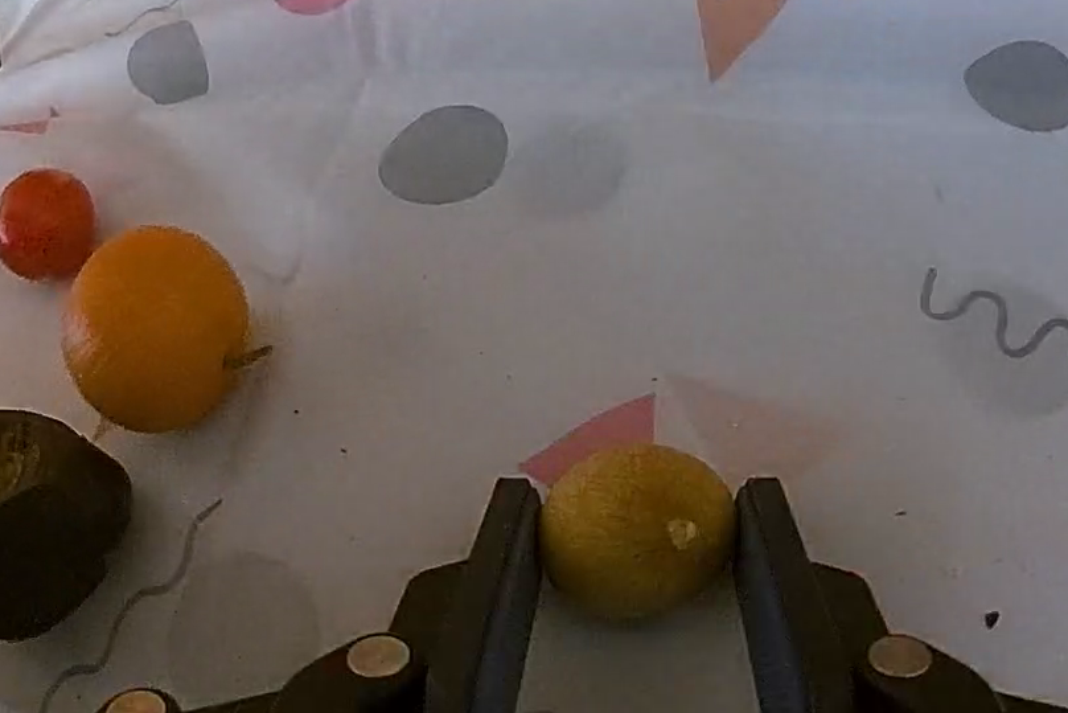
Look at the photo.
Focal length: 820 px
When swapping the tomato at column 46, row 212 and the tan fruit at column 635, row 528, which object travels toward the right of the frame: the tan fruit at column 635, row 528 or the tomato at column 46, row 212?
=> the tomato
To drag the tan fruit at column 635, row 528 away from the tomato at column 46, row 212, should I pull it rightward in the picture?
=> yes
